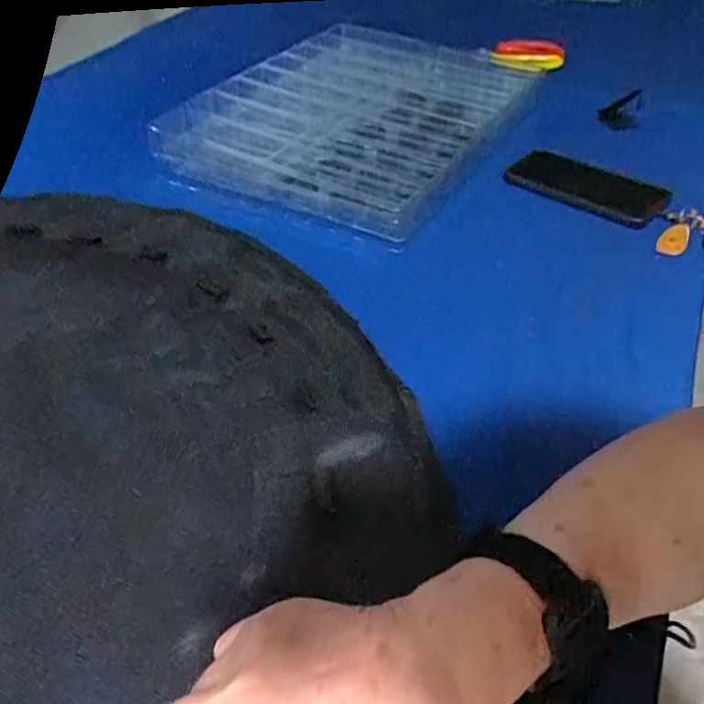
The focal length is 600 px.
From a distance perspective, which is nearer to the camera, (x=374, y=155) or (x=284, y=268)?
(x=284, y=268)

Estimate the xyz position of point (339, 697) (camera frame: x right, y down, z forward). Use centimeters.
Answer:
(-0.5, 13.1, 22.9)

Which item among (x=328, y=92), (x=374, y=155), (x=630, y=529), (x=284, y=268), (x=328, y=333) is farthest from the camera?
(x=328, y=92)

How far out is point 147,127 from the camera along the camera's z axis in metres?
0.721

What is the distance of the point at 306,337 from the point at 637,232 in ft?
1.196

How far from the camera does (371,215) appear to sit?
594mm

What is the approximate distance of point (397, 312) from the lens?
691mm

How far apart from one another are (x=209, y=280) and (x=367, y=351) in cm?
17.9

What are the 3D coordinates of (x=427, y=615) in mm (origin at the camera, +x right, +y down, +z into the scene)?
(31, 110, 251)

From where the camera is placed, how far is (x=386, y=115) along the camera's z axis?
743 mm

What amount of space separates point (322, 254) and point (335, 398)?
26.2cm

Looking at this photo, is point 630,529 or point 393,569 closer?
point 630,529

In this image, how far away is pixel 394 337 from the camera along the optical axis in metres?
0.724

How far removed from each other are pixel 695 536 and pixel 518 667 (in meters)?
0.124

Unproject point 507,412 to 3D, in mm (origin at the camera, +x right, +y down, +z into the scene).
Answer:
(200, 77, 775)

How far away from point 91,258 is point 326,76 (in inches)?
17.22

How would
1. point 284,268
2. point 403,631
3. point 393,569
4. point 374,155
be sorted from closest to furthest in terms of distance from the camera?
1. point 403,631
2. point 393,569
3. point 284,268
4. point 374,155

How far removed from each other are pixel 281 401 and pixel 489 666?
0.255m

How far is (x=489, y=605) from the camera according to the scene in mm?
252

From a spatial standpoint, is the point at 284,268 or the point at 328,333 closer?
the point at 328,333

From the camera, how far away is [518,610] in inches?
9.88

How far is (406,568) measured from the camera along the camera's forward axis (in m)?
0.369

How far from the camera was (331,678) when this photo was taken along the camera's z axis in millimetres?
234
